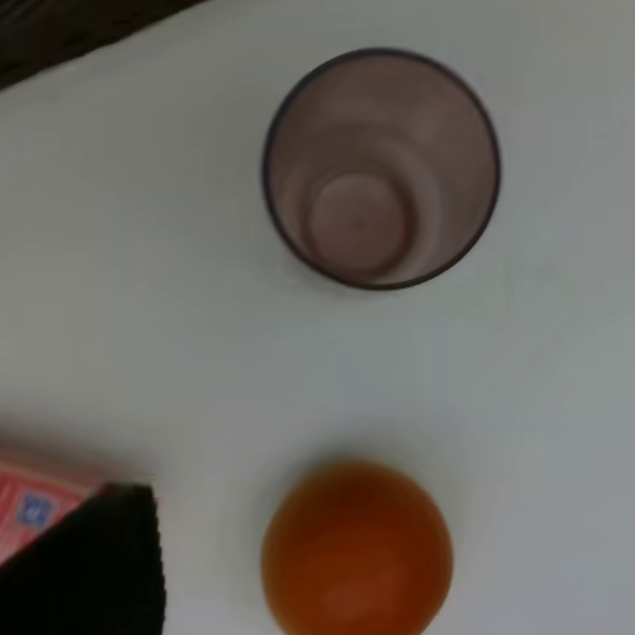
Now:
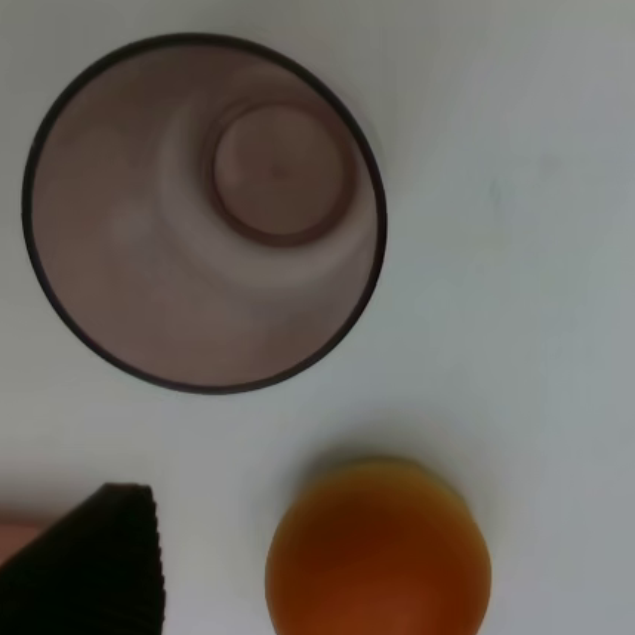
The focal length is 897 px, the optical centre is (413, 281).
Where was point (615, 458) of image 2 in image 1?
[557, 490]
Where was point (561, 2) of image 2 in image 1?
[574, 133]
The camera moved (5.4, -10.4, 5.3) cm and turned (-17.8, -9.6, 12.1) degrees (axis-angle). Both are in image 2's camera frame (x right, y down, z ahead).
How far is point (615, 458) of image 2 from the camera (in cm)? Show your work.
Same point in image 1: (557, 490)
Lens distortion: small
With the camera's turn undone = (557, 490) rotated by (17.8, 9.6, -12.1) degrees = (725, 160)
Shift in y = 160 − 458 = -298 px
Pixels from centre = 160 − 281 = -121 px
Depth = (focal length × move down − pixels from centre × move ahead) ÷ shift = (897 × (-10.4) − (-121) × 5.3) ÷ (-298) = (-9328.8 − (-641.3)) ÷ (-298) = -8687.5 ÷ (-298) = 29.2 cm
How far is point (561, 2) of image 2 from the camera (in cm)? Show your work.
Same point in image 1: (574, 133)
Lens distortion: small
With the camera's turn undone = (574, 133) rotated by (17.8, 9.6, -12.1) degrees = (691, -248)
Shift in y = -248 − 2 = -250 px
Pixels from centre = -248 − 281 = -529 px
Depth = (focal length × move down − pixels from centre × move ahead) ÷ shift = (897 × (-10.4) − (-529) × 5.3) ÷ (-250) = (-9328.8 − (-2803.7)) ÷ (-250) = -6525.1 ÷ (-250) = 26.1 cm
